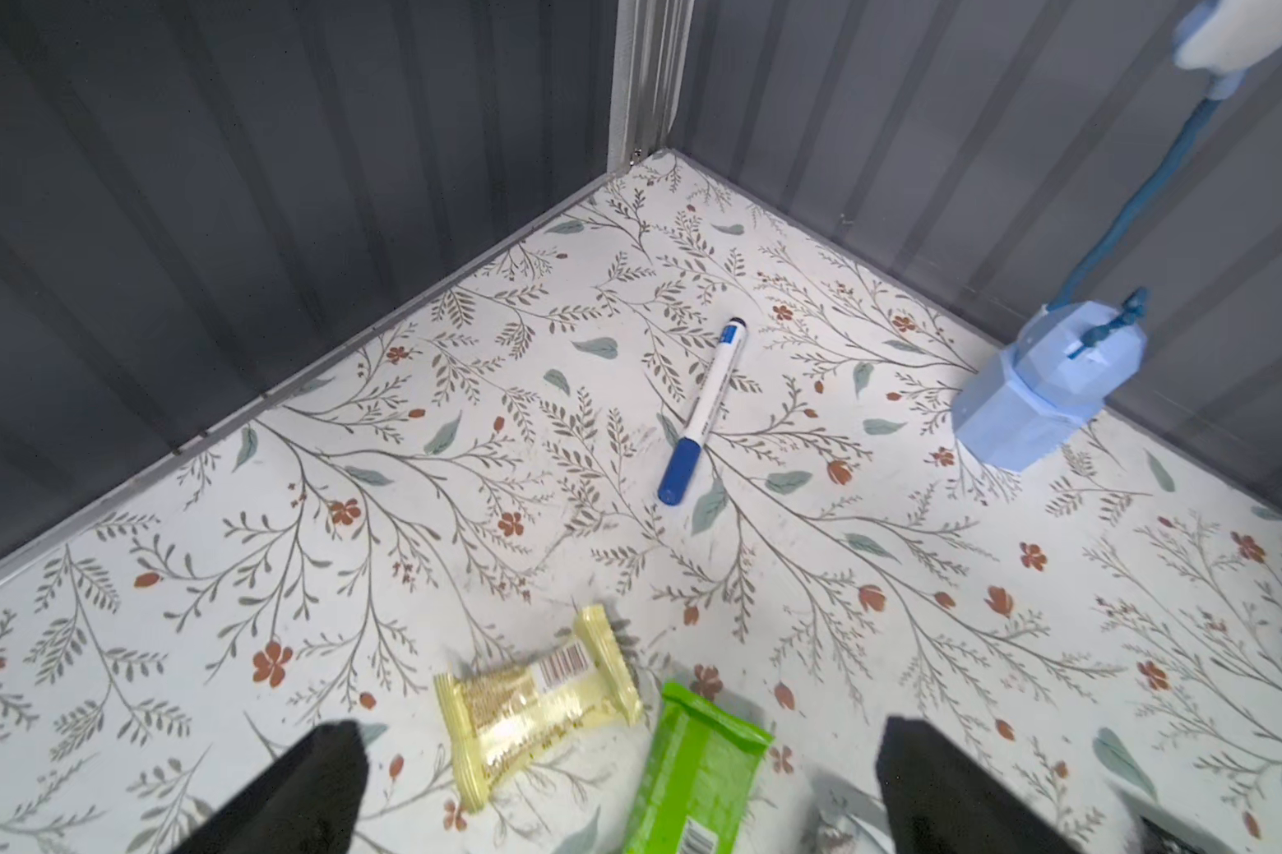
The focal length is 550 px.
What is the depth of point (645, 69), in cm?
50.4
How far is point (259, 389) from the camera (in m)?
0.39
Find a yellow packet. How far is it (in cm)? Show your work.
Location: (538, 713)
Endpoints: (450, 747), (626, 665)
Span in pixels = √((626 - 450)² + (747 - 665)²) = 194 px
Real span ≈ 8.4 cm
Depth = focal length × real span / span in pixels = 550 × 8.4 / 194 = 23.8 cm
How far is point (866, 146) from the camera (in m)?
0.44
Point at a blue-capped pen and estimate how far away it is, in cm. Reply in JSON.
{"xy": [706, 409], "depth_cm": 34.5}
